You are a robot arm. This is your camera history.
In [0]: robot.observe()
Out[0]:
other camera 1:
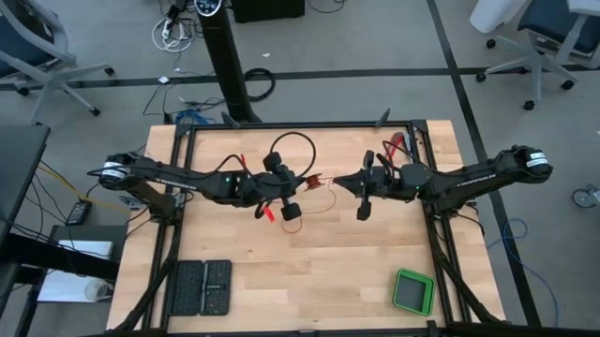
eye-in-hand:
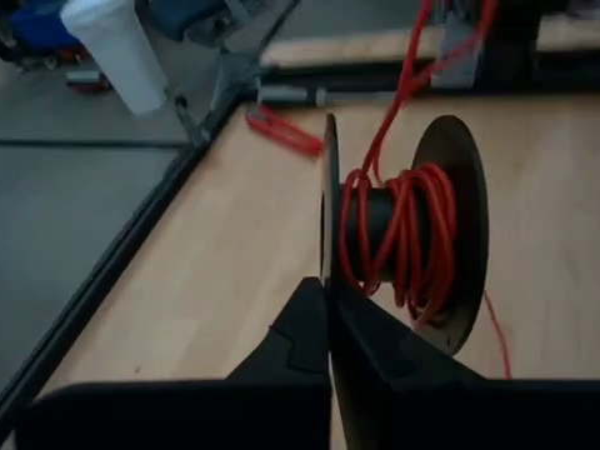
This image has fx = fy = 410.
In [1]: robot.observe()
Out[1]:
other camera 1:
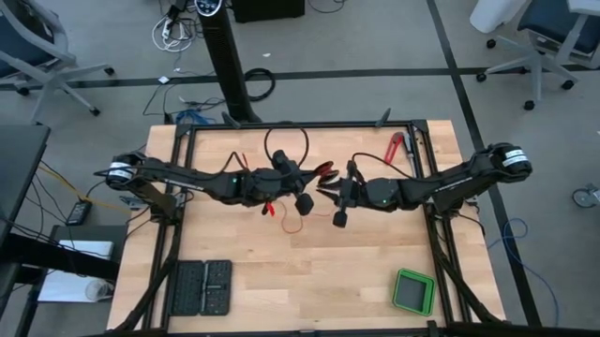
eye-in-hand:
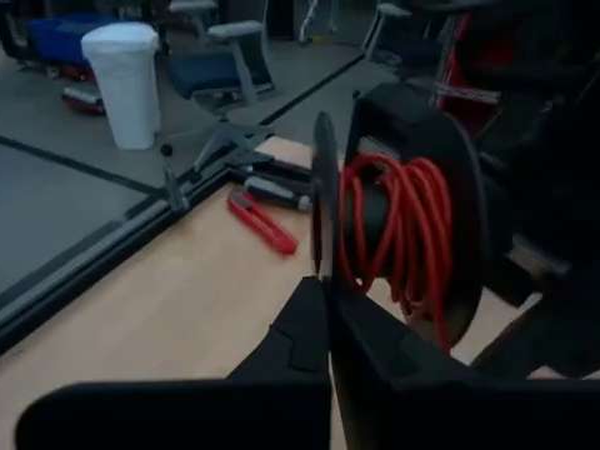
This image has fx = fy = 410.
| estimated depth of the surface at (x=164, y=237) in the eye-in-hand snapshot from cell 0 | 464 millimeters |
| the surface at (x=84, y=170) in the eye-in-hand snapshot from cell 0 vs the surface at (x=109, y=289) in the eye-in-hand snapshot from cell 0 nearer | the surface at (x=109, y=289) in the eye-in-hand snapshot from cell 0 |
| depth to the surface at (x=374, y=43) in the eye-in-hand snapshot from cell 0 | 629 millimeters |
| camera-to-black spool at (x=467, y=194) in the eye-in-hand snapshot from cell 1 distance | 111 millimeters |
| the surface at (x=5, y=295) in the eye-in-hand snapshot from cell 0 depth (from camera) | 1682 millimeters |
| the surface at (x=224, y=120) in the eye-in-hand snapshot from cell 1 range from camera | 2267 millimeters |
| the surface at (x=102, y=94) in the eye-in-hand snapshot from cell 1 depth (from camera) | 2281 millimeters |
